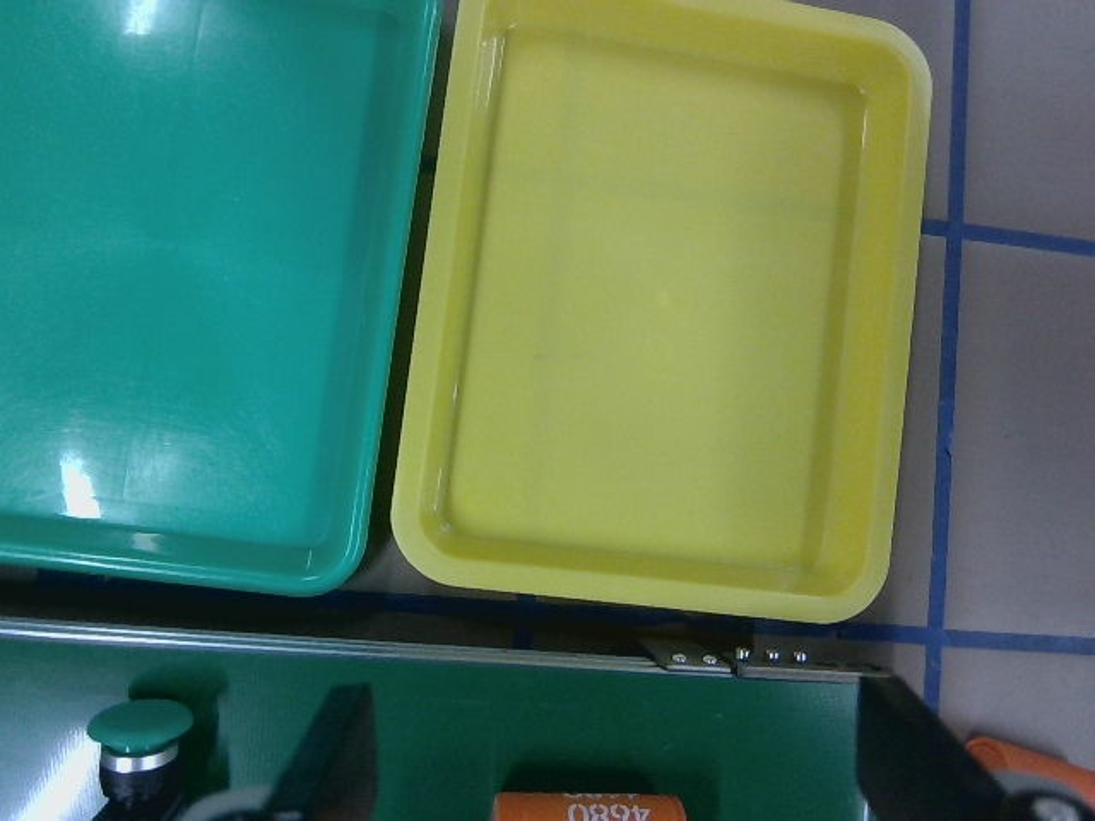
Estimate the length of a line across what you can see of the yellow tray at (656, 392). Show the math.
True size ≈ 26.0 cm
Edge pixels: (425, 274), (909, 322)
Size in pixels = sqrt((909 - 425)^2 + (322 - 274)^2) = 486 px
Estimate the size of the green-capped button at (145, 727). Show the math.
True size ≈ 4.0 cm
Edge pixels: (88, 727), (189, 727)
Size in pixels = 189 - 88 = 101 px
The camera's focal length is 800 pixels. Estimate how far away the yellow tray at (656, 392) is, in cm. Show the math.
Distance = focal length * true size / size in pixels = 800 * 26.0 / 486 = 42.8 cm
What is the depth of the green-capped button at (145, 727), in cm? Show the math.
Distance = focal length * true size / size in pixels = 800 * 4.0 / 101 = 31.7 cm
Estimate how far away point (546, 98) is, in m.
0.44
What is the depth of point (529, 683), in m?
0.36
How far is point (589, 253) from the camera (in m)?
0.44
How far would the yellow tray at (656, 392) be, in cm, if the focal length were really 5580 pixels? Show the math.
Distance = focal length * true size / size in pixels = 5580 * 26.0 / 486 = 298.5 cm
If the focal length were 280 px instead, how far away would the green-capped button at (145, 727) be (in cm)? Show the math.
Distance = focal length * true size / size in pixels = 280 * 4.0 / 101 = 11.1 cm
